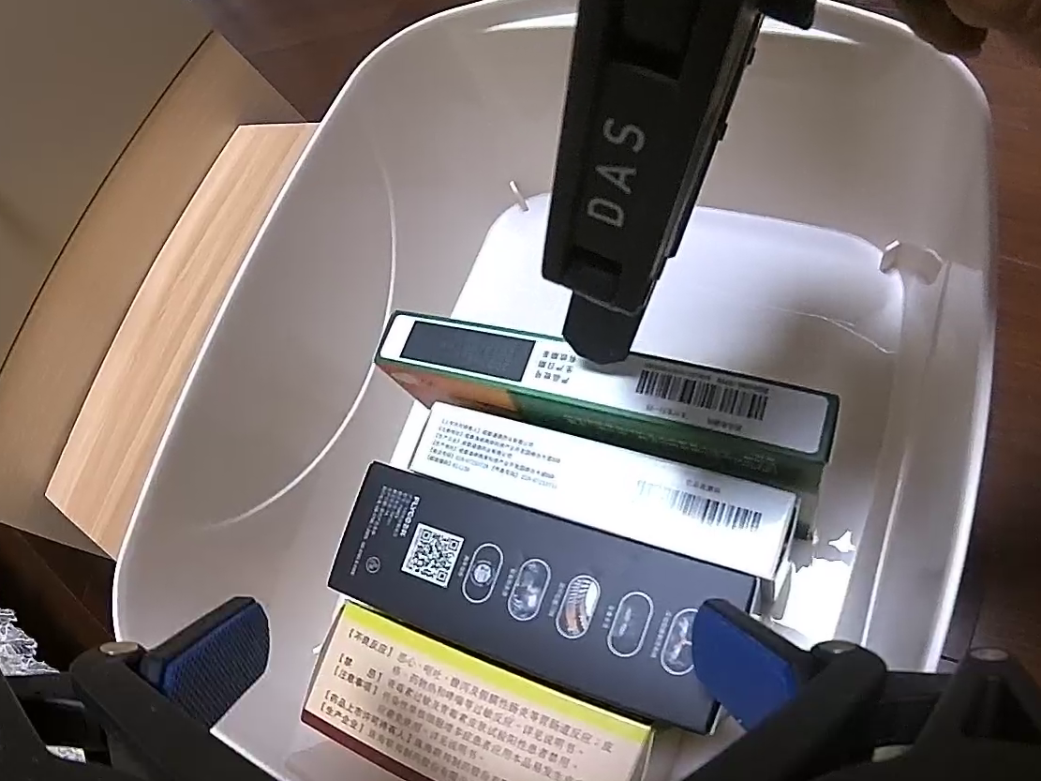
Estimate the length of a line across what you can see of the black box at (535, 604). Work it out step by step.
True size ≈ 4.4 cm
Edge pixels: (514, 669), (564, 519)
Size in the image = sqrt((564 - 514)^2 + (669 - 519)^2) = 158 px
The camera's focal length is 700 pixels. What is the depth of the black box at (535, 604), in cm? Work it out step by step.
Distance from the camera = focal length * true size / size in the image = 700 * 4.4 / 158 = 19.5 cm
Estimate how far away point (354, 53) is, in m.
0.888
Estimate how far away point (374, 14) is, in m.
0.914
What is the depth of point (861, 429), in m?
0.239
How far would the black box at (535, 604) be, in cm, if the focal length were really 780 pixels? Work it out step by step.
Distance from the camera = focal length * true size / size in the image = 780 * 4.4 / 158 = 21.7 cm
